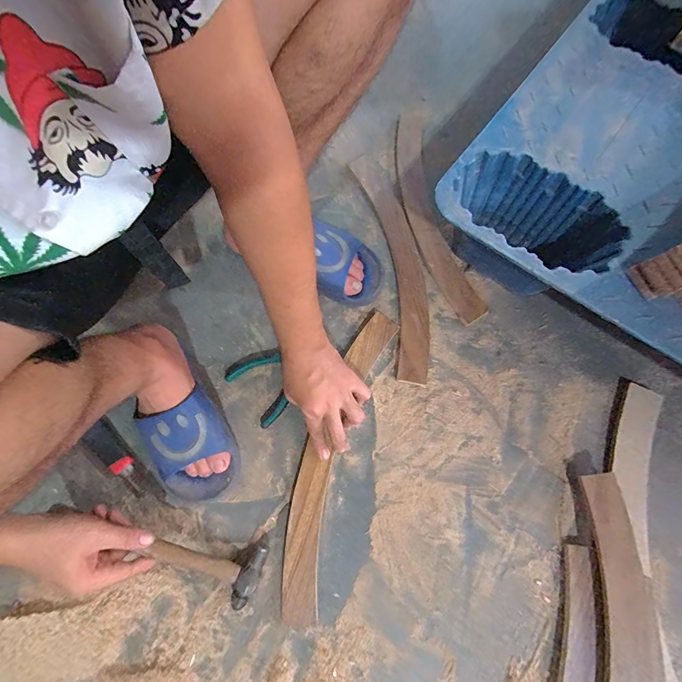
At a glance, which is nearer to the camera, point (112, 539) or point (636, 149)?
point (112, 539)

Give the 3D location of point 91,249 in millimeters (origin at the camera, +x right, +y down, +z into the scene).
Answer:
(-188, -69, 260)

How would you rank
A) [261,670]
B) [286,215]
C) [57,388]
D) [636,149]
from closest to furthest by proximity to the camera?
[57,388]
[286,215]
[261,670]
[636,149]

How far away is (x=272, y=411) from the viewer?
0.533 m

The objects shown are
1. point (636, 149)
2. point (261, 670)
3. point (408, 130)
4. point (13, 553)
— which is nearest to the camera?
point (13, 553)

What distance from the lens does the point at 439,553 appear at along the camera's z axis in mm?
473

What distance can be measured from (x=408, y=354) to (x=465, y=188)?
27.4cm

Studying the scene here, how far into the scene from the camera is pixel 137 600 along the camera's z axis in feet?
1.544

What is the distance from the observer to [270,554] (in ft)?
1.564

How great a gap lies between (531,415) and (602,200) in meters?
0.315

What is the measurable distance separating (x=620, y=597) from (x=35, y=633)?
0.751 meters

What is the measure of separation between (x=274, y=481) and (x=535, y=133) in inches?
25.21

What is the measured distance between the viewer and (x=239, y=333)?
0.581 meters

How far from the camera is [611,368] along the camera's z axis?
0.534 metres

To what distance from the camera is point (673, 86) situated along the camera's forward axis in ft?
1.710

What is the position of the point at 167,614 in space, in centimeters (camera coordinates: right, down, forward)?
(-23.4, 36.9, 46.7)

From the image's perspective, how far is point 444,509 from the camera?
0.489 m

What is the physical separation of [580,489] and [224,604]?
1.673 feet

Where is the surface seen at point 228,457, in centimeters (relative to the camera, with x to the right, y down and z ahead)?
(-16.3, 16.9, 50.1)

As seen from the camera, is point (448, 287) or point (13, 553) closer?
point (13, 553)

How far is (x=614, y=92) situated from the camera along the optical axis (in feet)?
1.710

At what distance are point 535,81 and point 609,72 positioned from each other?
11.3cm

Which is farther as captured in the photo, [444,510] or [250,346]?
[250,346]
